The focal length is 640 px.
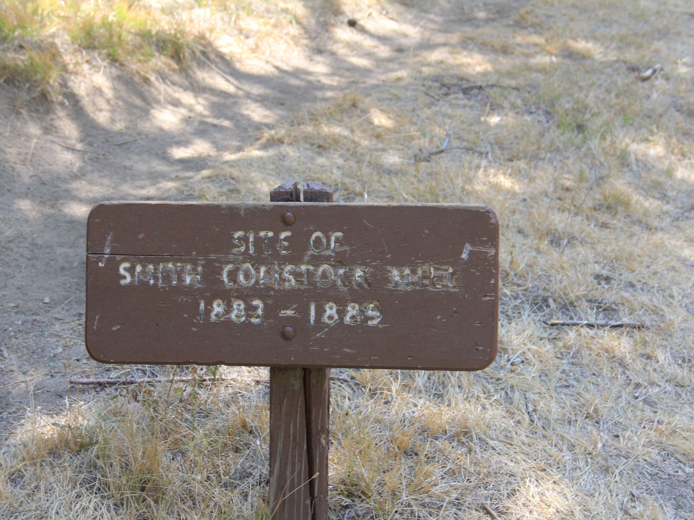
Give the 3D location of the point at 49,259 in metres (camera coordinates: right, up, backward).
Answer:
(-1.93, 0.01, -4.12)

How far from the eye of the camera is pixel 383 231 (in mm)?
1658

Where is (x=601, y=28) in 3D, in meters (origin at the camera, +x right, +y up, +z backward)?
(3.19, 2.90, -8.10)

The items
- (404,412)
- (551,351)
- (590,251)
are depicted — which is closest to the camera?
(404,412)

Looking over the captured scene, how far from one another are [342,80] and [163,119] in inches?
85.2

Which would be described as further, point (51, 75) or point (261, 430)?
point (51, 75)

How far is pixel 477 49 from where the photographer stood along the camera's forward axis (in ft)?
25.3

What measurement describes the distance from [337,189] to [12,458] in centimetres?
284

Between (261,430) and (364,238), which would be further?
(261,430)

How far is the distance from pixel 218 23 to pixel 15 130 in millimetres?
3084

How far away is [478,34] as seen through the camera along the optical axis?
8058 mm

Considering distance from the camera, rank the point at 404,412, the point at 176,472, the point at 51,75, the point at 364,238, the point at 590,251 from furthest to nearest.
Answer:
the point at 51,75 > the point at 590,251 > the point at 404,412 > the point at 176,472 > the point at 364,238

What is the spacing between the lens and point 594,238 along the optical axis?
14.3 ft

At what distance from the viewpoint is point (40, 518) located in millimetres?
2182

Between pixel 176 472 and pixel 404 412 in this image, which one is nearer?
pixel 176 472

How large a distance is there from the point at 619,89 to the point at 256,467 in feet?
18.6

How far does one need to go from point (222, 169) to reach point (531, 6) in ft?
19.3

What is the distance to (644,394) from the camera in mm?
3139

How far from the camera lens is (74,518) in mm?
2175

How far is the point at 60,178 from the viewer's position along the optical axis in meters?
4.95

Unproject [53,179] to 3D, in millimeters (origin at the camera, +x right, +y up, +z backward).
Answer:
(-2271, 622, -4909)

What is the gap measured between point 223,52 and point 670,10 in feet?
19.7

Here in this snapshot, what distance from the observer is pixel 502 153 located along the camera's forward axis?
5.41 meters
